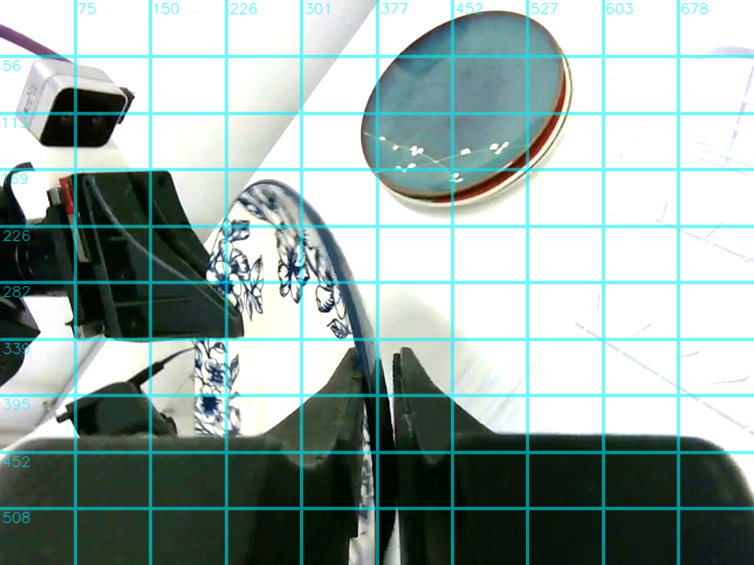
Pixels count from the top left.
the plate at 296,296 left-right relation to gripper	left
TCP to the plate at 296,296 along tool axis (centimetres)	5.9
